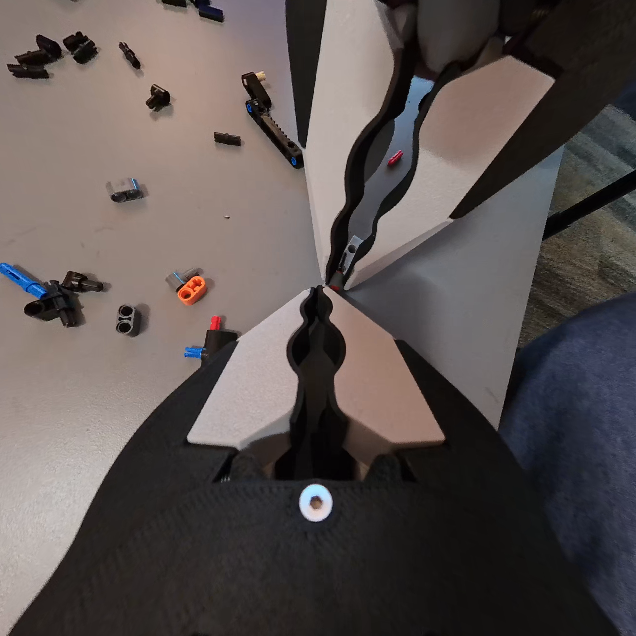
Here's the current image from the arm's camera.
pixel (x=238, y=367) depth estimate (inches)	3.3
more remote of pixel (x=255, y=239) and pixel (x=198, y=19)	pixel (x=198, y=19)
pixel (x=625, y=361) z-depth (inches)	5.8
